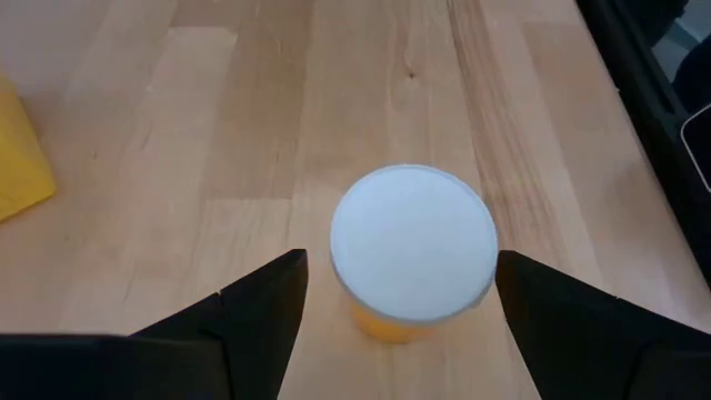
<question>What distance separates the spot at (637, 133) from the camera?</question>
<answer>Approximately 19.6 cm.</answer>
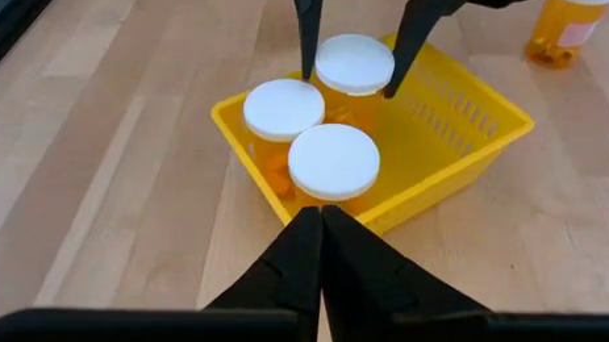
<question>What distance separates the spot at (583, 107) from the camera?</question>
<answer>Approximately 32.7 cm.</answer>
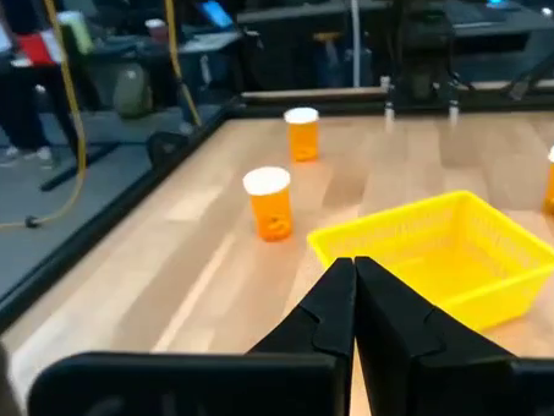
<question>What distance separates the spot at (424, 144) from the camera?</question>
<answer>Approximately 56.0 cm.</answer>
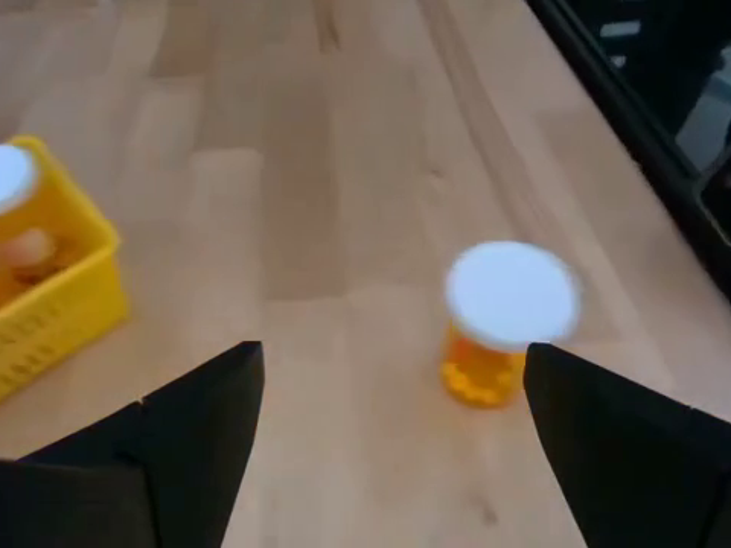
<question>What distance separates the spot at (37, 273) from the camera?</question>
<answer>Approximately 24.0 cm.</answer>
